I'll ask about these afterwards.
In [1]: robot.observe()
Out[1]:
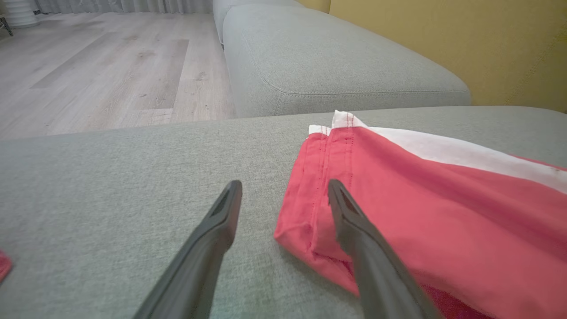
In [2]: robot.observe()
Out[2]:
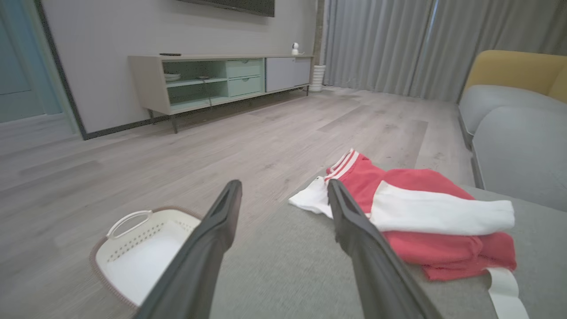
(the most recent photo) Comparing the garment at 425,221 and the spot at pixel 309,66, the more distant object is the spot at pixel 309,66.
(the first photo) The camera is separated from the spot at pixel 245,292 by 105 mm.
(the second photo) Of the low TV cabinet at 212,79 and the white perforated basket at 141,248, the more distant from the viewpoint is the low TV cabinet.
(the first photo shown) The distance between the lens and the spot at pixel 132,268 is 110 mm.
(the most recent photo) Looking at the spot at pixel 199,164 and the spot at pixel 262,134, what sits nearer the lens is the spot at pixel 199,164.
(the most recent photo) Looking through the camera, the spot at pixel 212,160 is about 1219 mm away.
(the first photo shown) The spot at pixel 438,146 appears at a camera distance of 177 mm.
